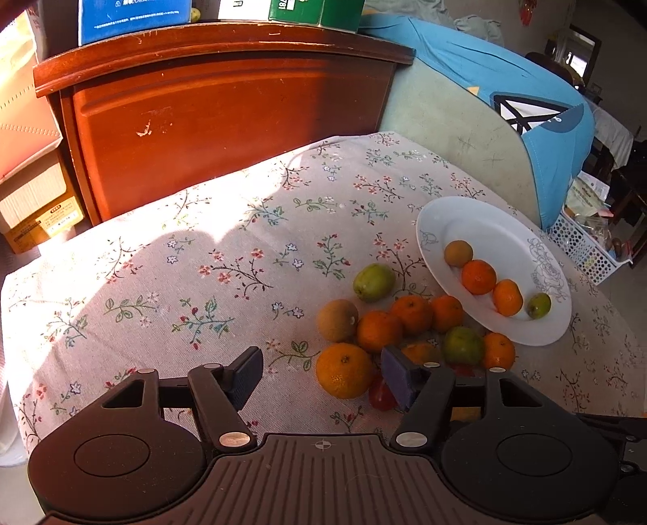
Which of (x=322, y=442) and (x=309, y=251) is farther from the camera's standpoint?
(x=309, y=251)

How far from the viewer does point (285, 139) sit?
350 mm

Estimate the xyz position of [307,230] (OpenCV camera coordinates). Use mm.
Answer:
(-16, -45, 275)

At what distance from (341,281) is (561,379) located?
0.232 meters

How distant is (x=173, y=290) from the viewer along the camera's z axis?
204mm

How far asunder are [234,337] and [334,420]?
0.083m

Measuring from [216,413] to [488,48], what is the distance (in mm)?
492

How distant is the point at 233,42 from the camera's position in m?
0.198

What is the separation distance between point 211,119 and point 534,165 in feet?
1.328

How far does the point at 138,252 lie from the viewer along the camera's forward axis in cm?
22.1

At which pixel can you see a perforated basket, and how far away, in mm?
(582, 246), 894 mm

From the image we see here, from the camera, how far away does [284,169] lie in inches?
13.01

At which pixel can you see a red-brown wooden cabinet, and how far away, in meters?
[225, 121], 0.274 meters

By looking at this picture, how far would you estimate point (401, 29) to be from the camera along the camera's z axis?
1.157 feet

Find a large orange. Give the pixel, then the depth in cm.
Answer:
[343,370], 16.1 cm

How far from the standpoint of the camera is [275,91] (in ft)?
0.942

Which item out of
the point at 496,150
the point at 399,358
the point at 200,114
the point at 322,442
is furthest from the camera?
the point at 496,150

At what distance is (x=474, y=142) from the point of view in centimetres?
37.6

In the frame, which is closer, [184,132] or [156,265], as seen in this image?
[156,265]

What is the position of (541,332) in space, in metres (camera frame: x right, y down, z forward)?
(0.201, 0.050, 0.225)

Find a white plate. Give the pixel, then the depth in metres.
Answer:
[481,217], 0.328 metres
